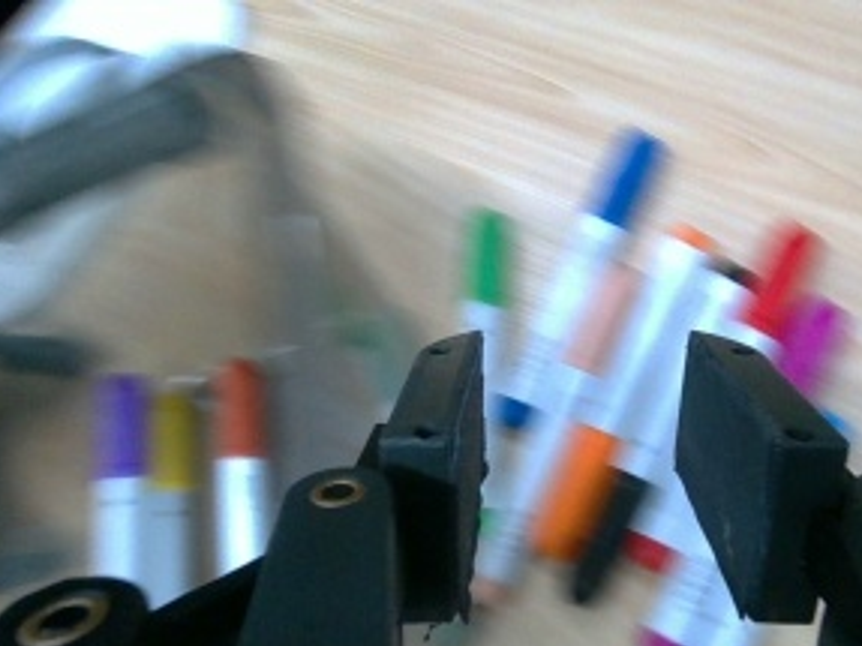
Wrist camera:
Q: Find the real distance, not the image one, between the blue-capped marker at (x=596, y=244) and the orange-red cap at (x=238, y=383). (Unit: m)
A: 0.168
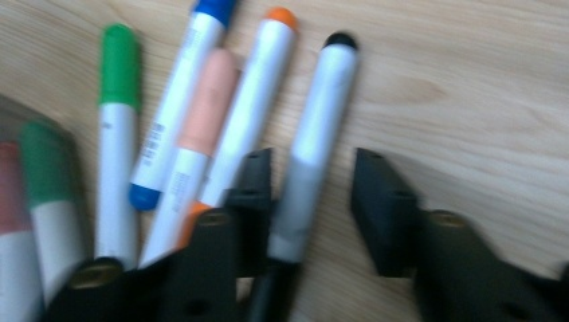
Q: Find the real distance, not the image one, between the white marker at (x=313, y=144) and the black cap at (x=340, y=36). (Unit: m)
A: 0.045
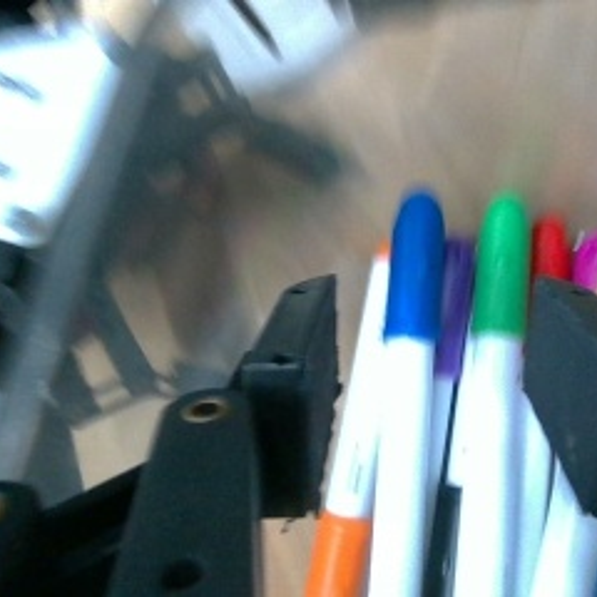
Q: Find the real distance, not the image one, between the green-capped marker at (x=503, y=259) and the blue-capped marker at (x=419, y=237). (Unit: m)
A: 0.027
